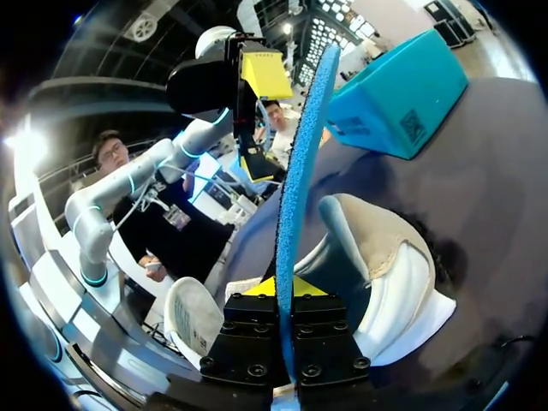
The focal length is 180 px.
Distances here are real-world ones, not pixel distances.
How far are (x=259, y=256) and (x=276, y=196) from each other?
1.212ft

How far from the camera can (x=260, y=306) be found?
7.4 centimetres

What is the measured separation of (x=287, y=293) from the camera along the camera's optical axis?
0.256 feet

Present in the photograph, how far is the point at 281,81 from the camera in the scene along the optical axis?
0.087 meters

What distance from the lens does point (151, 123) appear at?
427.0 centimetres

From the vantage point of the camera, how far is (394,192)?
0.222 m

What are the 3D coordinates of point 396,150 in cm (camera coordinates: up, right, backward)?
(10.0, 18.2, -24.7)

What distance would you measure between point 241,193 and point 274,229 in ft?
15.016

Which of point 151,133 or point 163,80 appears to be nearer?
point 163,80

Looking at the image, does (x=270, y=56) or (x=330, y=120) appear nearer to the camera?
(x=270, y=56)

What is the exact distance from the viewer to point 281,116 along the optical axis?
141.2cm

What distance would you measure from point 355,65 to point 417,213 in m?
8.127

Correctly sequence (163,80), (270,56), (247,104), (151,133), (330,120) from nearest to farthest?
(270,56) → (247,104) → (330,120) → (163,80) → (151,133)

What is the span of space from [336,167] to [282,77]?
397 millimetres

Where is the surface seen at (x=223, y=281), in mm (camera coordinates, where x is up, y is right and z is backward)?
(-244, -215, -563)

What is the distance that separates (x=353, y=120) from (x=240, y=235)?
0.718 meters

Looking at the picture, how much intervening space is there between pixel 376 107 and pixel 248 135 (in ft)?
0.588

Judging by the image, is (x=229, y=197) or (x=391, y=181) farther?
(x=229, y=197)

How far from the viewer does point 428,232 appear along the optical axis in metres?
0.141

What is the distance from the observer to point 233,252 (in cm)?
74.0

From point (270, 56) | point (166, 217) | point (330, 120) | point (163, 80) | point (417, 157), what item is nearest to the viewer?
point (270, 56)

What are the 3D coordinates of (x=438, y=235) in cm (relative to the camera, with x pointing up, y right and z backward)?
(-2.5, 14.8, -12.7)

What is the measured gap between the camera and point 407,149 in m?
0.220
